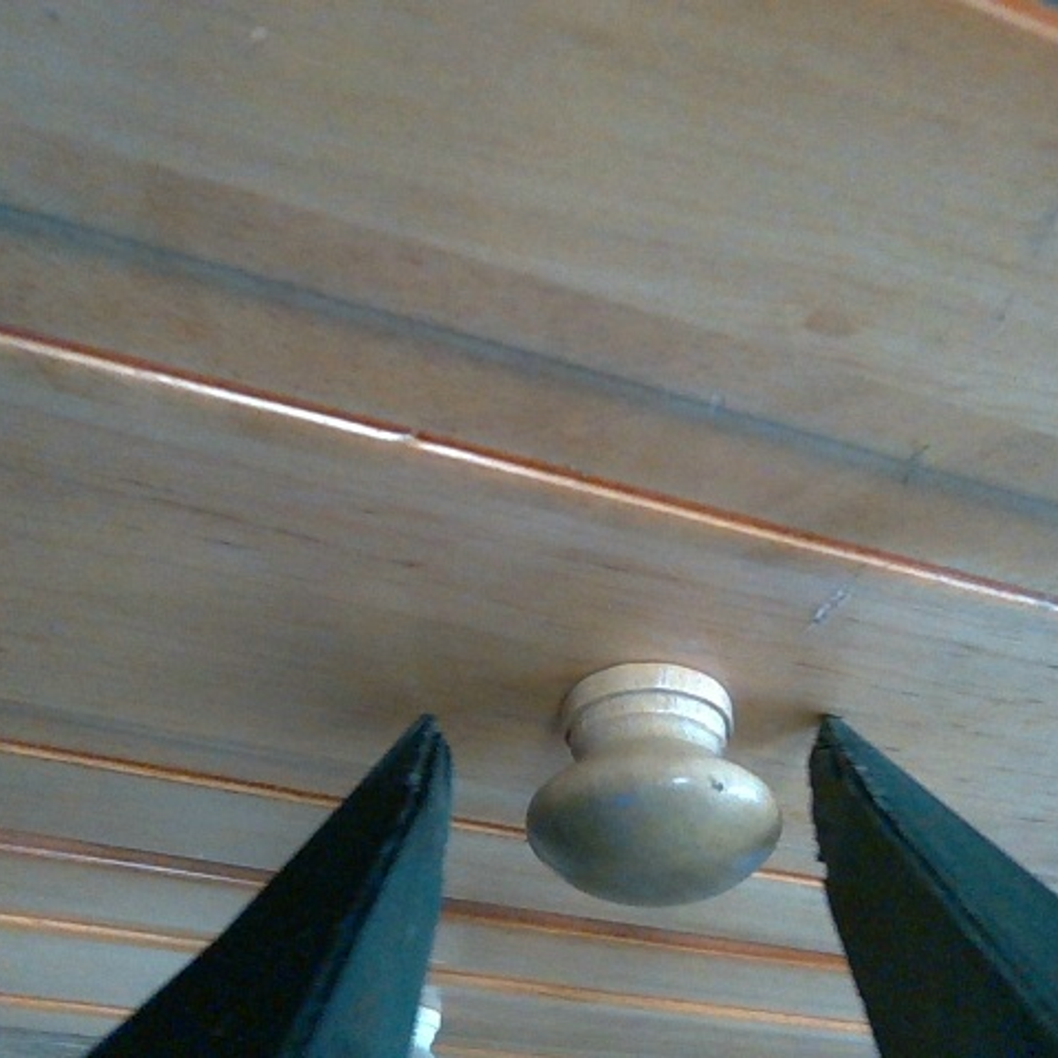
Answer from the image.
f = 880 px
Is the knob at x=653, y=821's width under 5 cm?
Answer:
yes
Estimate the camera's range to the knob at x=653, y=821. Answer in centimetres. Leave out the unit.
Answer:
8.2
